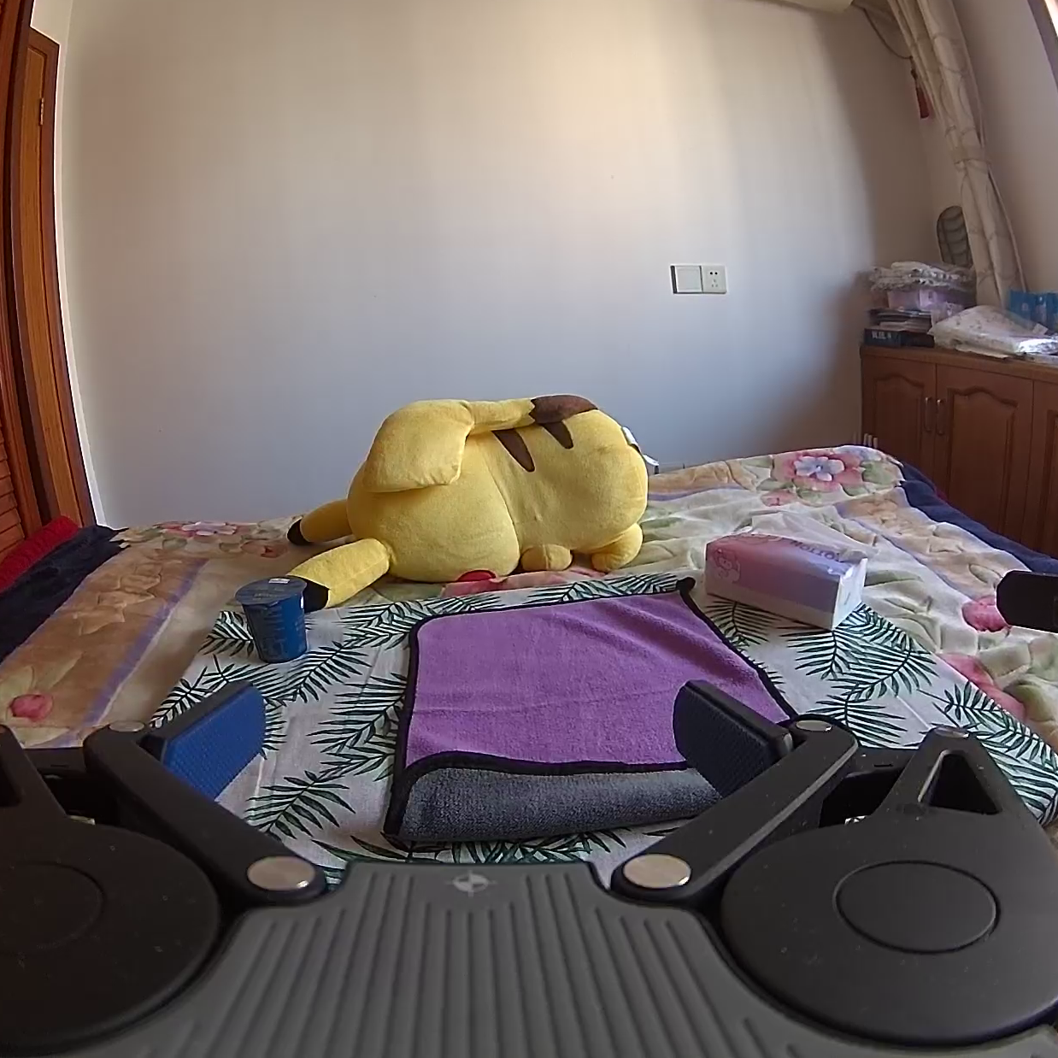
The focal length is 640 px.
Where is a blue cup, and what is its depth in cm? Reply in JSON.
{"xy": [273, 623], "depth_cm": 54.7}
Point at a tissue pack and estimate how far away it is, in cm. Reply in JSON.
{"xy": [784, 576], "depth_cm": 54.6}
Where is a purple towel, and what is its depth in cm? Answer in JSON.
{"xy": [554, 691], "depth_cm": 47.6}
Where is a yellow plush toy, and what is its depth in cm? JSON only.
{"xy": [494, 494], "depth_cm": 75.8}
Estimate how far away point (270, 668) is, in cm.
55.0
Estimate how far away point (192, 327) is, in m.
1.614
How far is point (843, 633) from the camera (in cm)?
50.7
